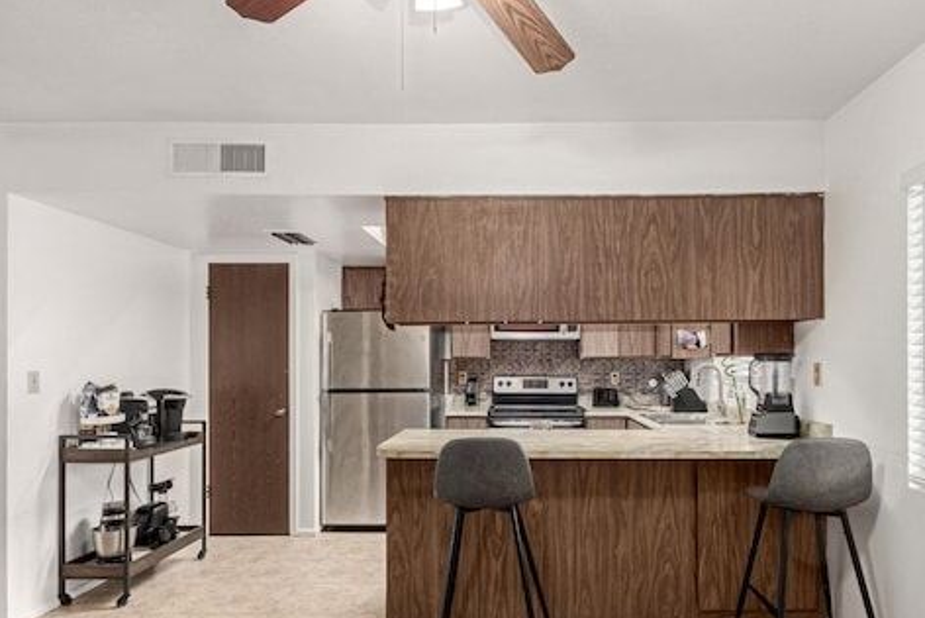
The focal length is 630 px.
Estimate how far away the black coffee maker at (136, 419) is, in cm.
364.6
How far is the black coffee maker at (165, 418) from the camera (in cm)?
386.8
